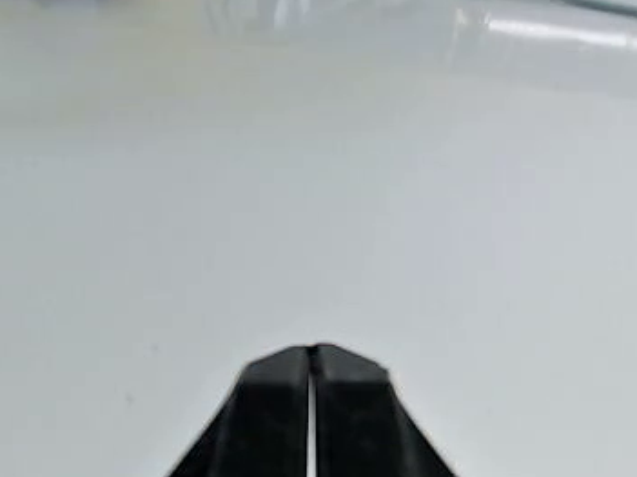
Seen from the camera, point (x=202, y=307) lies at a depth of 0.184 m.
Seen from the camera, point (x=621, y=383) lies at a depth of 0.172 m.
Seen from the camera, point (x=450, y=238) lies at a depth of 0.226 m.
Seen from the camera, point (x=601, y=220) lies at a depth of 0.245 m.
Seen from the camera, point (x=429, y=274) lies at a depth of 0.207 m.
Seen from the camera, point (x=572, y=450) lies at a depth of 0.150 m.
